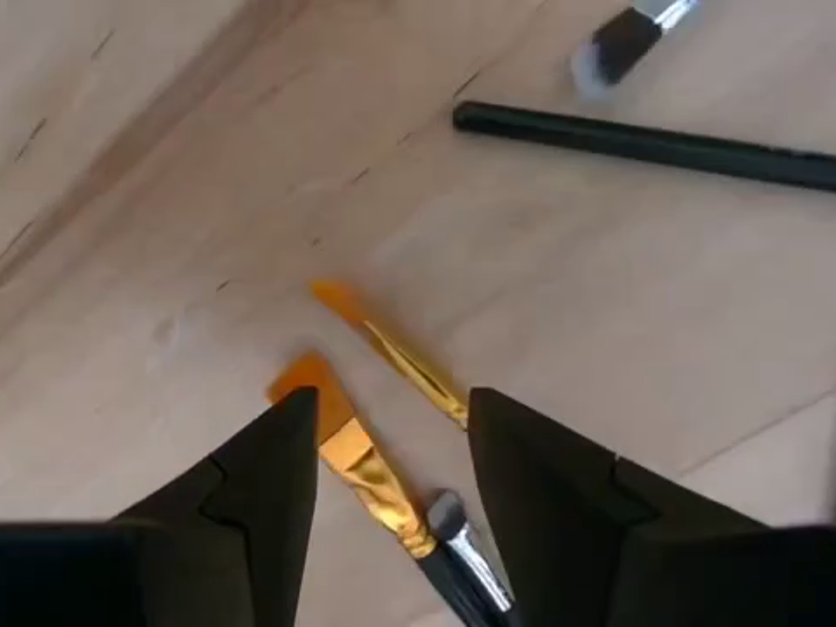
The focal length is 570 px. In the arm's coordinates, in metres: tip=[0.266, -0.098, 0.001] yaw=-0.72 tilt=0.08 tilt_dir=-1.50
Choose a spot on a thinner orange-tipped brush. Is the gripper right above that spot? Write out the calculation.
Thinner orange-tipped brush: pixel (392, 356)
Going straight down, the gripper lands at: (390, 387)
Error right in the picture ≈ 0.001 m
Error up in the picture ≈ 0.008 m
Picture right, in the arm's axes = (cos(yaw), sin(yaw)) = (cos(-0.72), sin(-0.72)) = (0.752, -0.659)
Picture up, in the arm's axes = (-sin(yaw), cos(yaw)) = (0.659, 0.752)
Move = error right · picture right + error up · picture up = 0.001 · (0.752, -0.659) + 0.008 · (0.659, 0.752) = (0.006, 0.005) m
Goal = tip + move = (0.266, -0.098) + (0.006, 0.005) = (0.272, -0.093) m
Length of the move = √(0.006² + 0.005²) = 0.008 m
Lined up (within 0.02 m)? 0.008 < 0.02, so yes
